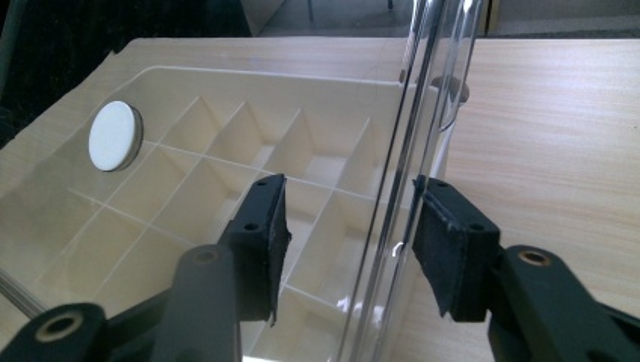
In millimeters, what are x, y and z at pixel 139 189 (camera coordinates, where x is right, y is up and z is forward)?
(-148, -7, 268)

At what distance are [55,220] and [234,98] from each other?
178mm

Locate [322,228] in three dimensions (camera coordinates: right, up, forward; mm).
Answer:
(2, -29, 198)

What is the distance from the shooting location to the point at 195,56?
18.18 inches

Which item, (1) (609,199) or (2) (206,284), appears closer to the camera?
(2) (206,284)

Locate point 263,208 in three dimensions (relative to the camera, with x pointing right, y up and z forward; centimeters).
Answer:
(-1.4, -0.7, 8.5)

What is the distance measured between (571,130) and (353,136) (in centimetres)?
15.7

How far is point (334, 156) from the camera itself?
0.275 meters

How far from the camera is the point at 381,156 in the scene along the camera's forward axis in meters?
0.251

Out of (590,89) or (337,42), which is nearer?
(590,89)

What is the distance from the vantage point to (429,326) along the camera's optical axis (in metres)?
0.186

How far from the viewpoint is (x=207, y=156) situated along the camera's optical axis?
0.252 metres

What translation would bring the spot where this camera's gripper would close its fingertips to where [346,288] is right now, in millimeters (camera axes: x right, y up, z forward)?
(8, -63, 97)

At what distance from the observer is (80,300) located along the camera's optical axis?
23.7 centimetres

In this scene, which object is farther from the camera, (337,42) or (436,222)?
(337,42)

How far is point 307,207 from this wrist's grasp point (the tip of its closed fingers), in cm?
12.8

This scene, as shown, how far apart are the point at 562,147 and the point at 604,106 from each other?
2.00 inches

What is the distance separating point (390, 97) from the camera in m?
0.209

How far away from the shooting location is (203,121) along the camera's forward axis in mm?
312

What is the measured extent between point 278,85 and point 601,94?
0.244m

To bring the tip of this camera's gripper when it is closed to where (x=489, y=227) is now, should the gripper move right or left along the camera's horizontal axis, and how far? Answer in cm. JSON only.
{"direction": "right", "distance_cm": 2.8}

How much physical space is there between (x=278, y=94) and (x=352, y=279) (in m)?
0.147

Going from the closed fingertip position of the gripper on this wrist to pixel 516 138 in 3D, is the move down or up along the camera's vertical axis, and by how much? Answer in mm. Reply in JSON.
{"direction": "up", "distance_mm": 38}

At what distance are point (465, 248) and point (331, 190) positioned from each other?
0.432ft

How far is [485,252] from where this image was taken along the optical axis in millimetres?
71

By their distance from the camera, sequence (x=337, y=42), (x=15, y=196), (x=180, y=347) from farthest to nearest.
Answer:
(x=337, y=42) → (x=15, y=196) → (x=180, y=347)

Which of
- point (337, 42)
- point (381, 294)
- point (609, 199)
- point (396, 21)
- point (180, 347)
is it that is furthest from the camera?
point (396, 21)
